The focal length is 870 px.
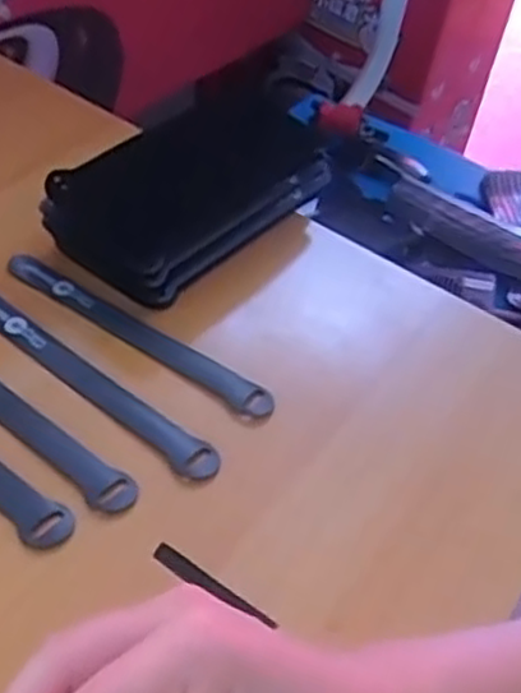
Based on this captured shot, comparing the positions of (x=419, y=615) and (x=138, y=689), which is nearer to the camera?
(x=138, y=689)

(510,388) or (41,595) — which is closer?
(41,595)

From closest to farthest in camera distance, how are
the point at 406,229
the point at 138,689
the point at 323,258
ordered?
the point at 138,689 < the point at 323,258 < the point at 406,229

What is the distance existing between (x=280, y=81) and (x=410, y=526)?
1.127 metres

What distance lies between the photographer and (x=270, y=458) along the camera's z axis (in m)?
0.499

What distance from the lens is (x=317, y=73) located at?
4.660 feet

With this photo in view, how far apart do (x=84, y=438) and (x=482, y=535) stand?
0.229 metres

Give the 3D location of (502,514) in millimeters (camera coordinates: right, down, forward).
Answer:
(140, 98, 502)

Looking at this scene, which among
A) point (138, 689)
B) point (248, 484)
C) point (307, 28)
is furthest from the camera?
point (307, 28)

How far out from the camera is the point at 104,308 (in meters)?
0.553

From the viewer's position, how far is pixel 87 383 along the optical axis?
1.678 ft

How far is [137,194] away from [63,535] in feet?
0.806

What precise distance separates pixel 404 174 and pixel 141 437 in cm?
50.0

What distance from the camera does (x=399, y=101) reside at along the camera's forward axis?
1.339 m

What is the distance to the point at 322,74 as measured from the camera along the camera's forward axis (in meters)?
1.420

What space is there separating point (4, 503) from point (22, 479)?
0.016 meters

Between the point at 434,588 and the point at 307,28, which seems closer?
the point at 434,588

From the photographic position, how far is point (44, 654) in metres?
0.254

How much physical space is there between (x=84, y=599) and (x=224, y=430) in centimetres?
12.8

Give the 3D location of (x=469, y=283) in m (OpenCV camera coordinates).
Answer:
(0.175, -0.053, 0.725)

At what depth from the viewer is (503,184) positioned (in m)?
0.880

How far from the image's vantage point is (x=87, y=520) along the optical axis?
1.464 ft

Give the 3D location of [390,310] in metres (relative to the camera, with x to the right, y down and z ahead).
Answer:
(0.093, -0.026, 0.620)
